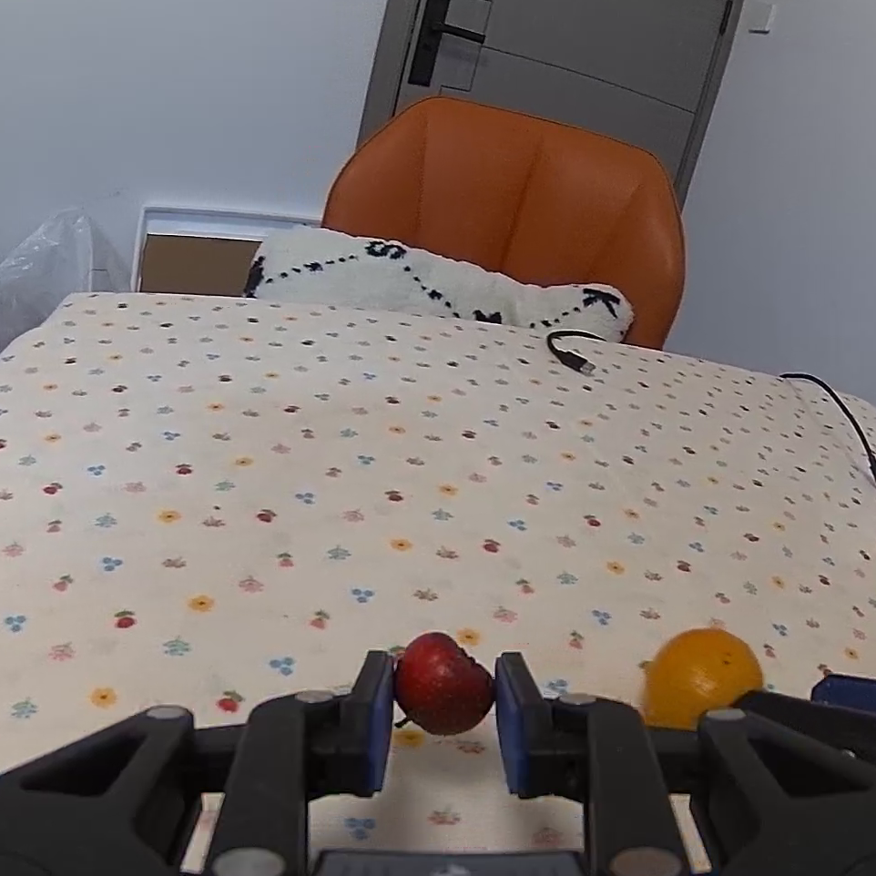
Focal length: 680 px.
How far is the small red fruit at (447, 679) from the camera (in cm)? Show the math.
Real size ~ 2.0 cm
Edges: (410, 721), (469, 656)
Apparent size = sqrt((469 - 410)**2 + (721 - 656)**2) = 88 px
Distance from the camera = focal length * real size / apparent size = 680 * 2.0 / 88 = 15.5 cm
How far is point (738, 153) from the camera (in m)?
1.423
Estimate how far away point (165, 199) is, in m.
1.406
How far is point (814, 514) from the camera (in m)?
0.361
